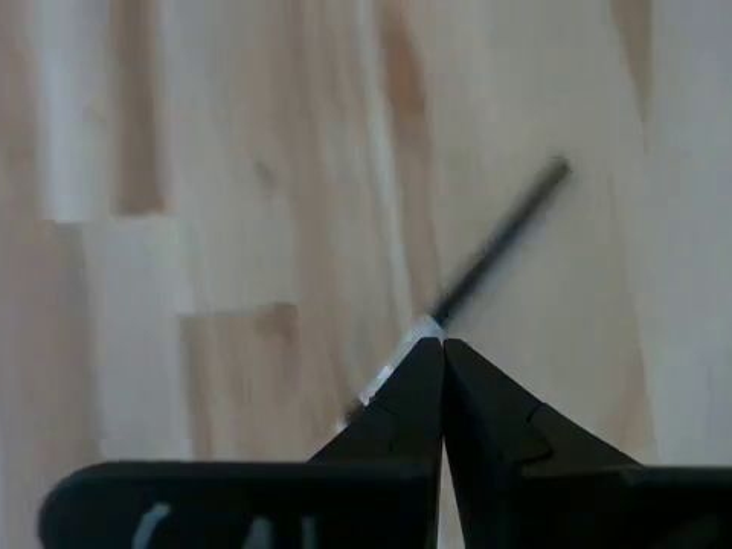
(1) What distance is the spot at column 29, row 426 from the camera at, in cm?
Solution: around 19 centimeters
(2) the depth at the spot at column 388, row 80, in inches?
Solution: around 8 inches
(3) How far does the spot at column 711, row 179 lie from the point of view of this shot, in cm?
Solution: around 19 centimeters
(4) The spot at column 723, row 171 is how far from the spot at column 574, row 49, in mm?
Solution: around 80 millimeters
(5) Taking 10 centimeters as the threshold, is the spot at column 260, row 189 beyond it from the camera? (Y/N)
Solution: Y
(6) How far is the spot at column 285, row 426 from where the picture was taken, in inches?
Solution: around 7 inches
